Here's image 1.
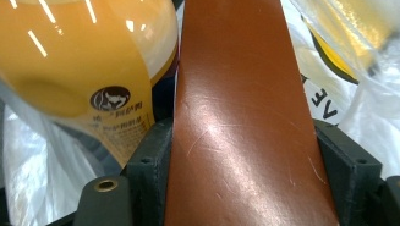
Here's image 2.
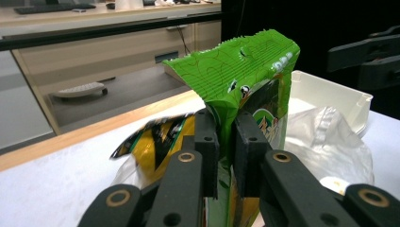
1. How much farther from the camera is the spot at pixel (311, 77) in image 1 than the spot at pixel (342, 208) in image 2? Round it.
0.18 m
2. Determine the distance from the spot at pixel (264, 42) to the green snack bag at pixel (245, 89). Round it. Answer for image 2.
0.06 m
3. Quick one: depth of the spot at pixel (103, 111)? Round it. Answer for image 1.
0.08 m
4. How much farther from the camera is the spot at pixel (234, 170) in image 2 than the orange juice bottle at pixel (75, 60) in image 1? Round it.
0.02 m
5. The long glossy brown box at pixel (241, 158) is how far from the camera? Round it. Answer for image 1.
0.08 m
